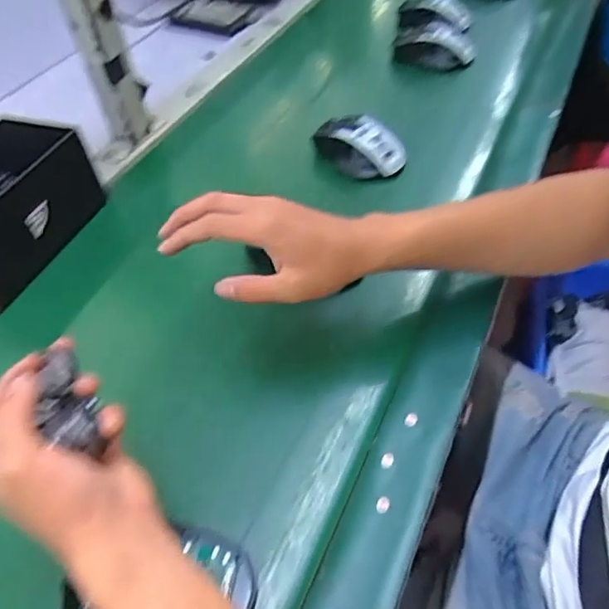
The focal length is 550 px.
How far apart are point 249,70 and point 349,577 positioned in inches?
28.13

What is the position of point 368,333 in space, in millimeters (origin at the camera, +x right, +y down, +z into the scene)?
(61, 28, 514)

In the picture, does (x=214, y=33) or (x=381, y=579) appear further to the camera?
(x=214, y=33)

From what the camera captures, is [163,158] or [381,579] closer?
[381,579]

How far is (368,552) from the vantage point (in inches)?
13.70

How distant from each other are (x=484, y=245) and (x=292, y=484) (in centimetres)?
23.6

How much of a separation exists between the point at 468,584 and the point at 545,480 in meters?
0.123

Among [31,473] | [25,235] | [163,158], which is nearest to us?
[31,473]

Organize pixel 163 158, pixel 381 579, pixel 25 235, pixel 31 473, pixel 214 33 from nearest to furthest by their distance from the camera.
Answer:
1. pixel 31 473
2. pixel 381 579
3. pixel 25 235
4. pixel 163 158
5. pixel 214 33

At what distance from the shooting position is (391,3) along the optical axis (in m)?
1.161

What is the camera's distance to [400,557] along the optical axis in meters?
0.346

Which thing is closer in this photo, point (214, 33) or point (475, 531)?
point (475, 531)

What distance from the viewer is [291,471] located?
398 mm

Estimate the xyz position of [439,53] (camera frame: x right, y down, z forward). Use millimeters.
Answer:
(189, -352, 764)

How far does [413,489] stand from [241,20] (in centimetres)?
81.8

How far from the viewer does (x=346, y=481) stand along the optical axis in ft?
1.245

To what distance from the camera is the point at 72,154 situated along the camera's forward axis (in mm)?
567

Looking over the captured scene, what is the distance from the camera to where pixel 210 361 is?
0.523m

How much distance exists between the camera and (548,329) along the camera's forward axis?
0.925m

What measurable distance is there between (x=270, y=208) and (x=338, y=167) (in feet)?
0.777

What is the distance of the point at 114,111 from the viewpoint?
2.139ft

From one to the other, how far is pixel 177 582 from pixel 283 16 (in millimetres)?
893

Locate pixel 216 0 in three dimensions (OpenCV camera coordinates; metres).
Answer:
(-0.152, -0.522, 0.936)
